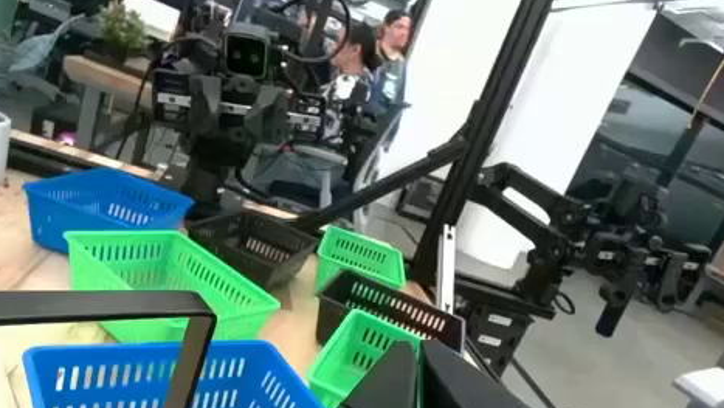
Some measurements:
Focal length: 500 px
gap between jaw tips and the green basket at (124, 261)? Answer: 42.2cm
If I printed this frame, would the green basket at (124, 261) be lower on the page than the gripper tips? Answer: no
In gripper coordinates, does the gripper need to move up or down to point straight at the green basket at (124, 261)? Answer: down
